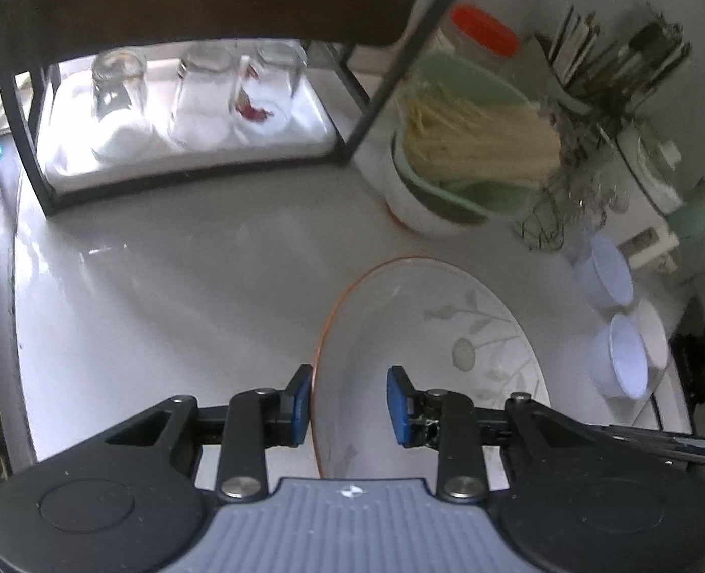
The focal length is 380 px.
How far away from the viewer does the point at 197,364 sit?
0.241 meters

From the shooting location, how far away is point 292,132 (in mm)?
344

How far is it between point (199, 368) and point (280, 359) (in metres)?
0.059

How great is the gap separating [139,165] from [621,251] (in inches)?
29.16

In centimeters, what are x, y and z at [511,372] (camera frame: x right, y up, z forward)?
(10.1, -5.4, 22.2)

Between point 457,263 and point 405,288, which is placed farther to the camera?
point 457,263

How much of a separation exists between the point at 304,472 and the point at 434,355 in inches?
4.79

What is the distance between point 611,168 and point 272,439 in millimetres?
645

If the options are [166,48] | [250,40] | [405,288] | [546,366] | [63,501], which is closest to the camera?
[63,501]

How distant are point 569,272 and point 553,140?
26.9 cm

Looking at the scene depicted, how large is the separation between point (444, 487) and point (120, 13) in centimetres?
30.6

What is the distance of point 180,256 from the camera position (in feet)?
0.869

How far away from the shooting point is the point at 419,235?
37.5 cm

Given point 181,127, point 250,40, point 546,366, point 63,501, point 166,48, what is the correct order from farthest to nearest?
1. point 546,366
2. point 181,127
3. point 250,40
4. point 166,48
5. point 63,501

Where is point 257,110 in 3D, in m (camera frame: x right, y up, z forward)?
(-0.089, 0.165, 0.320)

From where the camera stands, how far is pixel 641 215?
48.6cm

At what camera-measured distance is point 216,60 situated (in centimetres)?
25.7

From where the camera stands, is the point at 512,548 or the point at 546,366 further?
the point at 546,366

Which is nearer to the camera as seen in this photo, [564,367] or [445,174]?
[445,174]

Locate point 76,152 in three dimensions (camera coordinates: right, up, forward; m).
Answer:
(-0.233, 0.113, 0.242)

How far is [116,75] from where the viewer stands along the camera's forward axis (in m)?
0.221

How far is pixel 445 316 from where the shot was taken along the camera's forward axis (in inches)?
8.55

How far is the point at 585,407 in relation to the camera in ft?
1.259
